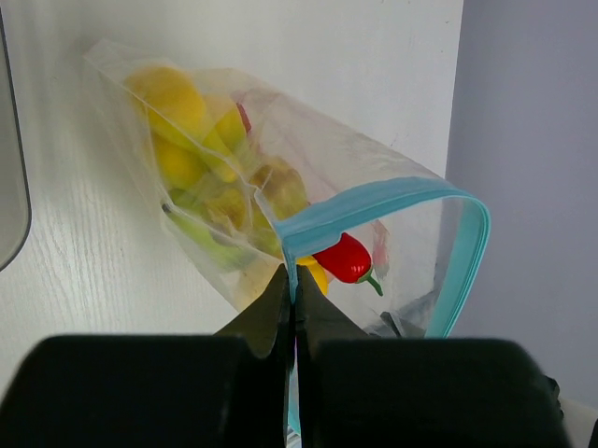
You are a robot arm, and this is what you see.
Prompt: depth check: the surface at (49, 21) vs the surface at (198, 45), which is farther
Response: surface at (198, 45)

Prompt: Check: the surface at (296, 91) nearer than 0.26 m to camera?
Response: no

Prompt: How far is the surface at (203, 34) from the surface at (114, 256) in metres? Digits only.
Response: 0.211

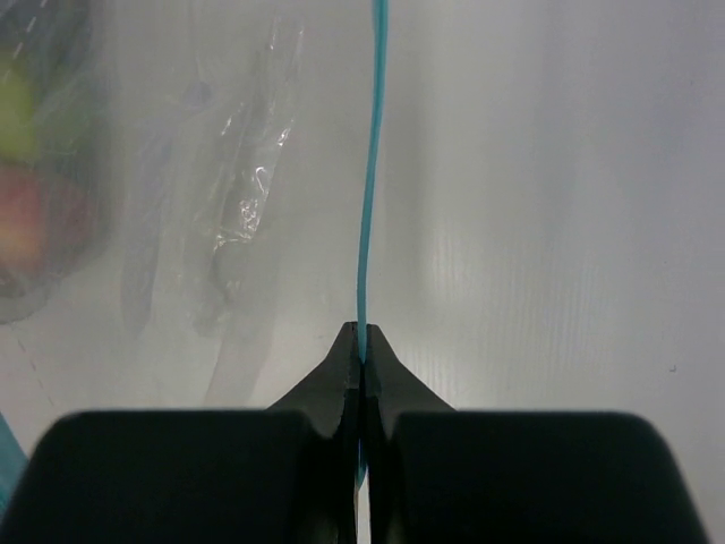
Prompt: depth check: the surface at (292, 266) vs the surface at (326, 521), which is farther
Response: surface at (292, 266)

Prompt: Check: the surface at (232, 321) nearer than 0.8 m to camera?
Response: yes

Prompt: How far is the surface at (67, 141) from the surface at (326, 521) in metres? Digits only.
Response: 0.368

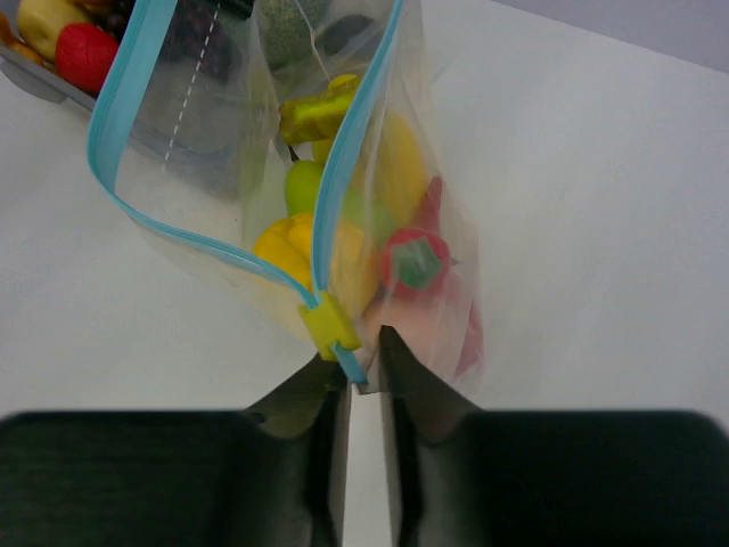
Prompt: depth check: the surface at (630, 266) vs the surface at (483, 90), which is farther
Response: surface at (483, 90)

Prompt: Check: the surface at (284, 37) nearer than 1 m to camera?
Response: yes

Prompt: How far is the surface at (630, 266) from the surface at (481, 194) in metres? Digits only.
Response: 0.139

